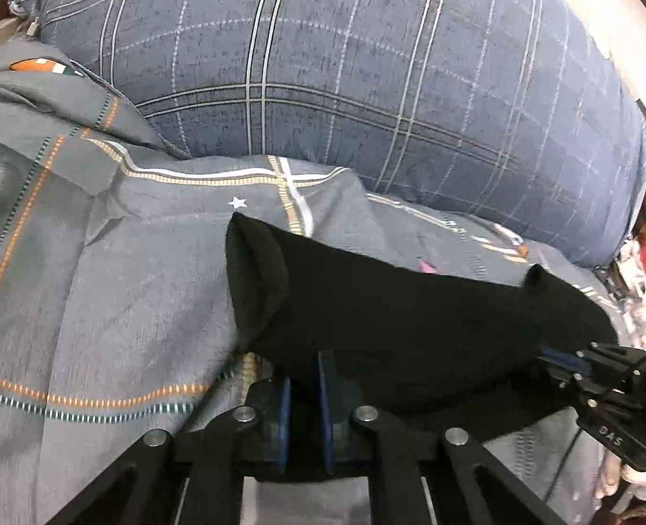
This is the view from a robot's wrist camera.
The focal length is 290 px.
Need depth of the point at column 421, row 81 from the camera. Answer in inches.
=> about 9.9 in
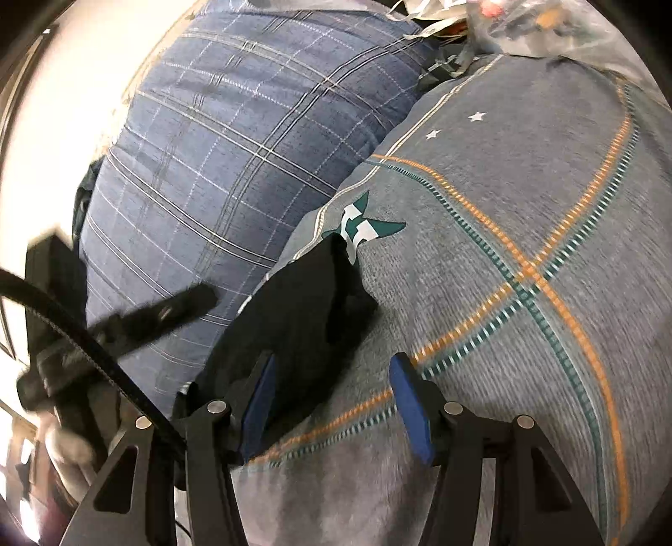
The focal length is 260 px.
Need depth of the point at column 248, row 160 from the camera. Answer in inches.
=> about 12.8 in
